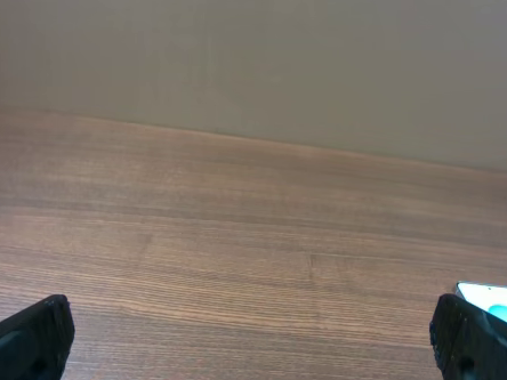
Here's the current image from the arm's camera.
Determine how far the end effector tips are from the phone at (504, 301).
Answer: I estimate 36.0cm.
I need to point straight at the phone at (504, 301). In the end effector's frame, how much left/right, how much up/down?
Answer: Go 23.9cm to the right and 18.5cm down.
